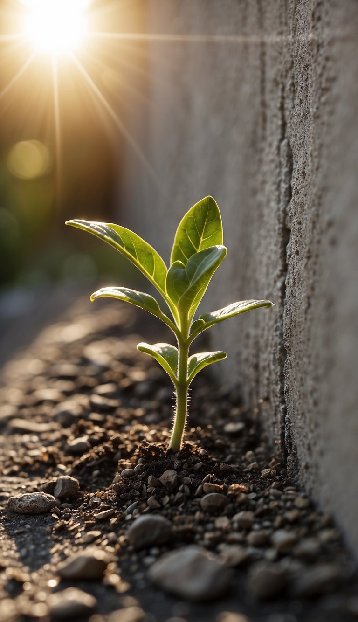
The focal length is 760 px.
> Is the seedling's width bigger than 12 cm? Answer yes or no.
no
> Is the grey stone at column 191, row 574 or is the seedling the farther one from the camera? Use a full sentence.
In this photo, of the grey stone at column 191, row 574 and the seedling, the more distant one is the seedling.
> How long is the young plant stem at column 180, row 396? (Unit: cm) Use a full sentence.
The estimate for the length of the young plant stem at column 180, row 396 is 4 cm.
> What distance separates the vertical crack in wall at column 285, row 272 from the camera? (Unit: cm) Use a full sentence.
From the viewpoint of this photo, the vertical crack in wall at column 285, row 272 is 32 cm away.
